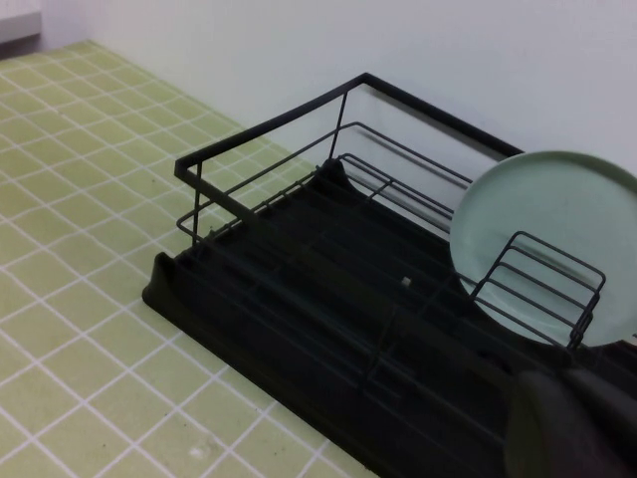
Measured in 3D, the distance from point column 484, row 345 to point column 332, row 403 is 6.8 in.
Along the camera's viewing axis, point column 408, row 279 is 23.5 in out.
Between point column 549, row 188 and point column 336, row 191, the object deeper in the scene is point column 336, row 191.
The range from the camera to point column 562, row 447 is 3.4 in.
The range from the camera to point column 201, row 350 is 18.3 in.
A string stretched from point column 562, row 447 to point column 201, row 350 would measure 15.8 in.
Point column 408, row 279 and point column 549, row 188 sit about 6.1 in from each other.
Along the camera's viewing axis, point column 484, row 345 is 21.8 in out.
